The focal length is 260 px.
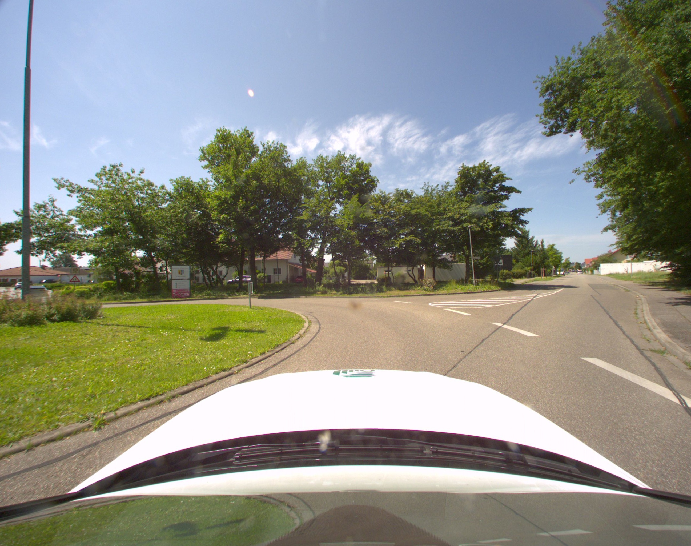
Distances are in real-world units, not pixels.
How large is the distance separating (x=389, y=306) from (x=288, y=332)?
612 cm

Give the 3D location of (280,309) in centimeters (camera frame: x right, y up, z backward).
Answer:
(-297, -157, -1095)

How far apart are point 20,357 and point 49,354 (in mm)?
350

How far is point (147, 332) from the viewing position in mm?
5952

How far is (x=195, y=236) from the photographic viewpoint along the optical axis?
23.5 m

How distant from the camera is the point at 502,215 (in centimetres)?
2128

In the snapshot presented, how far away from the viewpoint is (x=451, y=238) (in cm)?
2375

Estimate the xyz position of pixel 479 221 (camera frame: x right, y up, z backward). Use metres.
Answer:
(10.46, 4.01, -20.96)

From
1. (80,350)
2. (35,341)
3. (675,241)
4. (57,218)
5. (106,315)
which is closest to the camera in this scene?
(80,350)

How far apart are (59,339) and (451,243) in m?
24.5

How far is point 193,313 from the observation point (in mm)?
8582

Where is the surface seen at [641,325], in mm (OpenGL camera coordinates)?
(7702, -1418, -6845)

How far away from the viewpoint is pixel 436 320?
7991mm

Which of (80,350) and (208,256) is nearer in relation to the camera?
(80,350)

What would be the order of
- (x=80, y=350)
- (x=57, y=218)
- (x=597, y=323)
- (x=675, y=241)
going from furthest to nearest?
1. (x=57, y=218)
2. (x=675, y=241)
3. (x=597, y=323)
4. (x=80, y=350)

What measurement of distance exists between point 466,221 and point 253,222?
17471 millimetres

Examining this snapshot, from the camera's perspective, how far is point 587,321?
7.47 meters

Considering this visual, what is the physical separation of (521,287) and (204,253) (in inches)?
1141

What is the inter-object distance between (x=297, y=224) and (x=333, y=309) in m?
14.0

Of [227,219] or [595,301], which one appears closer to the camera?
[595,301]

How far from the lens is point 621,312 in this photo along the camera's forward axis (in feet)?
29.7

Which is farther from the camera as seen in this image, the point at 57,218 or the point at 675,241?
the point at 57,218

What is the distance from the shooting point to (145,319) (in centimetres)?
729
